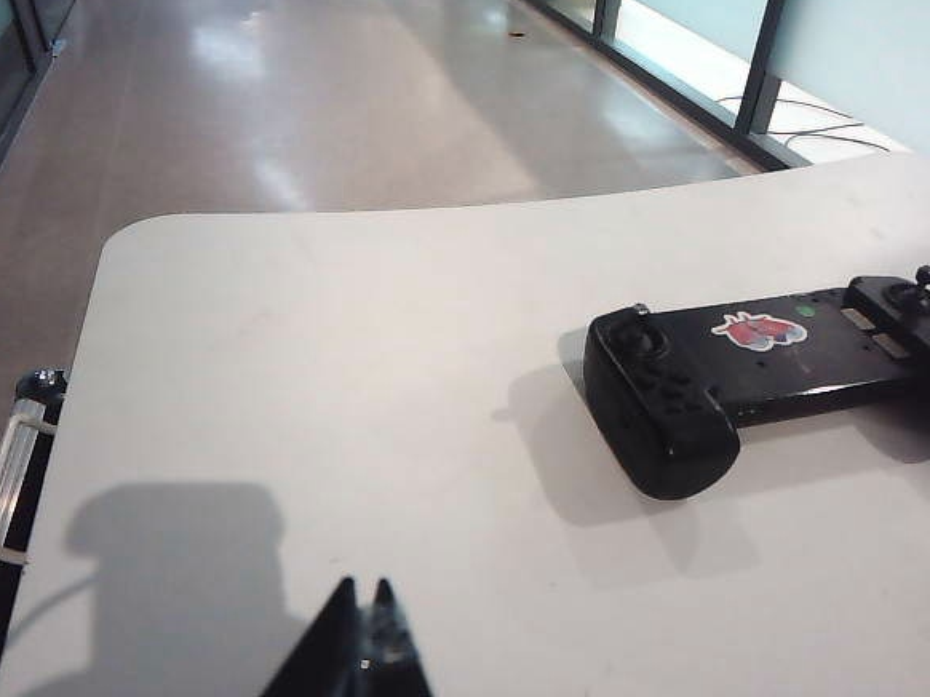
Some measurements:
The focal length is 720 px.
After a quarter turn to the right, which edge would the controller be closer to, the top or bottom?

bottom

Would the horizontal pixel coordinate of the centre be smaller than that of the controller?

yes

